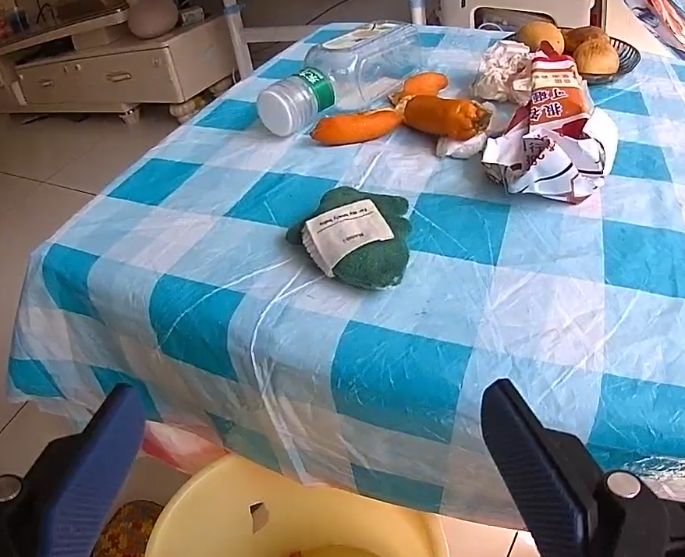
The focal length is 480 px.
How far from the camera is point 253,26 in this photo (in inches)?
56.97

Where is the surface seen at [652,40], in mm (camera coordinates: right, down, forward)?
(674, -496, 775)

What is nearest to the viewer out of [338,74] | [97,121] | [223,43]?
[338,74]

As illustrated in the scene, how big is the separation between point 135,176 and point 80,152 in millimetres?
1391

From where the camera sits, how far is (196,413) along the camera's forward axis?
30.0 centimetres

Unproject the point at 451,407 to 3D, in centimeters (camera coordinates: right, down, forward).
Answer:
(4.3, 5.1, 18.1)

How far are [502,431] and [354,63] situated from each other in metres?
0.311

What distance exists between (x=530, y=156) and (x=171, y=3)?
142.5 cm

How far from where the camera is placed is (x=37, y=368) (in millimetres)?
344

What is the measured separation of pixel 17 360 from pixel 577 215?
0.435 m

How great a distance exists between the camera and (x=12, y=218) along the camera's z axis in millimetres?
1211

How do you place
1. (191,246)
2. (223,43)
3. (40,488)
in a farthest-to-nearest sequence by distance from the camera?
1. (223,43)
2. (191,246)
3. (40,488)

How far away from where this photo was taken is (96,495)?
0.079 m

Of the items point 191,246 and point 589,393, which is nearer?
point 589,393

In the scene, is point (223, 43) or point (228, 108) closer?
point (228, 108)

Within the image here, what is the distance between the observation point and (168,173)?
13.16 inches

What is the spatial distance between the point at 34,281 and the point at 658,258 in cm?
38.7

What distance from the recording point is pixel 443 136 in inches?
12.26

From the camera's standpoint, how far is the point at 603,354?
175 millimetres

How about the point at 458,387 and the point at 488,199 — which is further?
the point at 488,199

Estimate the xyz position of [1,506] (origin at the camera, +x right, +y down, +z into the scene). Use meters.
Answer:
(-0.058, 0.040, 0.060)

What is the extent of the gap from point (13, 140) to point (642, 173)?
7.584ft

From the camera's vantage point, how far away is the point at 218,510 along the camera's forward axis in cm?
35.9
